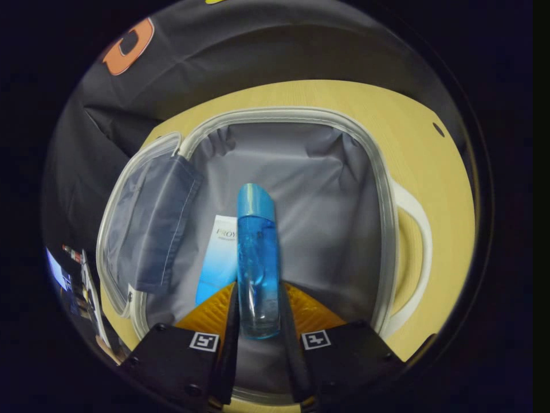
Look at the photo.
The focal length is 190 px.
Question: Let me know the depth of the blue bottle at 256,252. (Unit: cm)
Answer: Roughly 15.5 centimetres.

Question: What's the depth of pixel 308,350 in this frame, in cm?
Answer: Roughly 5.8 centimetres.

Question: Report the depth value at pixel 211,315. (Unit: cm)
Answer: Roughly 9.3 centimetres.

Question: distance camera pixel 321,191
(Unit: cm)
Answer: Roughly 20.9 centimetres.

Question: Could you estimate how far pixel 305,308 is from the camera, in cm?
Answer: Roughly 10.4 centimetres.

Question: Of the two, pixel 206,108 and pixel 263,273, which one is farther back?
Answer: Pixel 206,108.

